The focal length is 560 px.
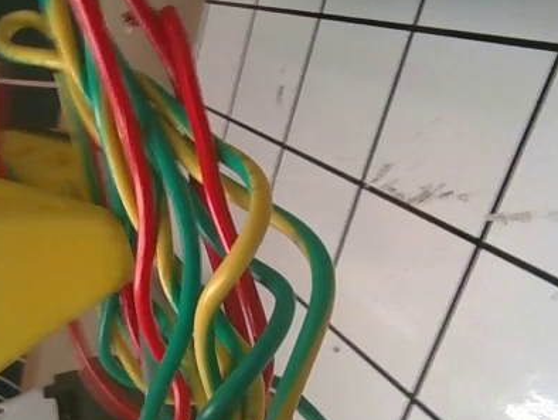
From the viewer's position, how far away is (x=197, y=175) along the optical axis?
92 mm

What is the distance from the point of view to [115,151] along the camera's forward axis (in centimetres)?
9.1

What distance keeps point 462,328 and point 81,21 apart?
0.27 metres

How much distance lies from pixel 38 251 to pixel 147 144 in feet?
0.10

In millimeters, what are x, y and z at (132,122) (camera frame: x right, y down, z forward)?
(-23, -14, 88)

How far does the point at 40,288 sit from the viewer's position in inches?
3.96

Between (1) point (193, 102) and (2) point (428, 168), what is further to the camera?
(2) point (428, 168)

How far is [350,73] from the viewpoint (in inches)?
15.91

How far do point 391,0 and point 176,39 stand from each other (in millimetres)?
318

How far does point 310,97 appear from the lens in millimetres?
438

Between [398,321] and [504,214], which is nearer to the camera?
[504,214]

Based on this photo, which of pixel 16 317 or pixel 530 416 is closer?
pixel 16 317

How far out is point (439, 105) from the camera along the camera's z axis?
13.30 inches

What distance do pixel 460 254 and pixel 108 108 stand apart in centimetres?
26.1

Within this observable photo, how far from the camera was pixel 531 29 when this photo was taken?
0.30 m

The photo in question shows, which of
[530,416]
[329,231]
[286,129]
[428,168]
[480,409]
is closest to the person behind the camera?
[530,416]

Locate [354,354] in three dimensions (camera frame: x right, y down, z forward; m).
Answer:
(0.050, 0.096, 0.372)

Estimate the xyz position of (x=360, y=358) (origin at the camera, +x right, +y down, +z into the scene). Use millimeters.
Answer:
(54, 98, 368)

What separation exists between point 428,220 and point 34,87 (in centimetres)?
47.8

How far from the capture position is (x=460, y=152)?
1.058ft

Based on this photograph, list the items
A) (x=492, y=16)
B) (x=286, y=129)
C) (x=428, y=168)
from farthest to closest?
1. (x=286, y=129)
2. (x=428, y=168)
3. (x=492, y=16)

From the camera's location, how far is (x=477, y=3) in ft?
1.06
